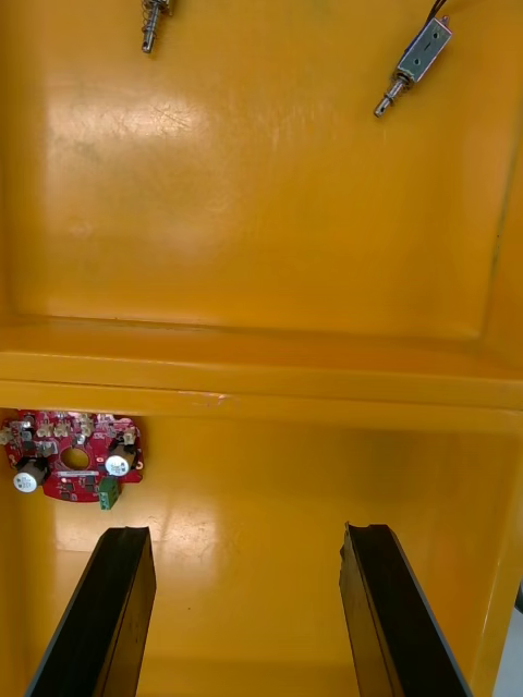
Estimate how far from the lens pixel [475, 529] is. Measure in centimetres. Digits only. 25.8
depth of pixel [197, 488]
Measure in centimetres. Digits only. 29.6
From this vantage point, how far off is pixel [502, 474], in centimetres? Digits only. 23.4
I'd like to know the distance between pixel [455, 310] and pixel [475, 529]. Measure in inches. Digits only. 5.3
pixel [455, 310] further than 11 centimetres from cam yes
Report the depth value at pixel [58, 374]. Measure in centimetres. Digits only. 21.3
